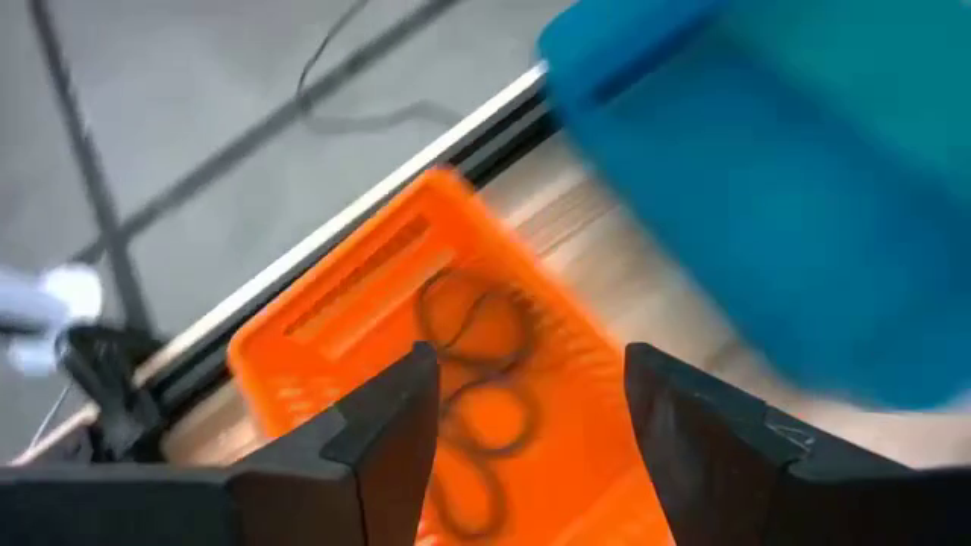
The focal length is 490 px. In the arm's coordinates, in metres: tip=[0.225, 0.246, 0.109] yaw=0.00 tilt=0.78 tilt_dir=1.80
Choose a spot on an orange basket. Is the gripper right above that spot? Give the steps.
Orange basket: pixel (557, 490)
Where the gripper would land: (571, 421)
Error right in the picture ≈ -0.008 m
Error up in the picture ≈ -0.027 m
Picture right, in the arm's axes = (cos(yaw), sin(yaw)) = (cos(0.00), sin(0.00)) = (1.000, 0.000)
Picture up, in the arm's axes = (-sin(yaw), cos(yaw)) = (0.000, 1.000)
Move = error right × picture right + error up × picture up = -0.008 × (1.000, 0.000) + (-0.027) × (0.000, 1.000) = (-0.008, -0.027) m
Goal = tip + move = (0.225, 0.246) + (-0.008, -0.027) = (0.217, 0.219) m
Distance to move = √((-0.008)² + (-0.027)²) = 0.028 m
Lined up (within 0.02 m)? 0.028 ≥ 0.02, so no
